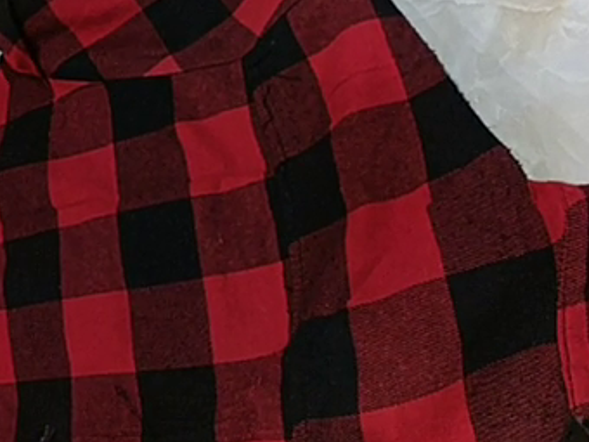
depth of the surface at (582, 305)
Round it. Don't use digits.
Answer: nineteen centimetres
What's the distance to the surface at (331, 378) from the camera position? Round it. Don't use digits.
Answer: twenty-one centimetres
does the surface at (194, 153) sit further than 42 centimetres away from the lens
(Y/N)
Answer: N
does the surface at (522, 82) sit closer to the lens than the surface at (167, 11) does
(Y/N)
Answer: Y
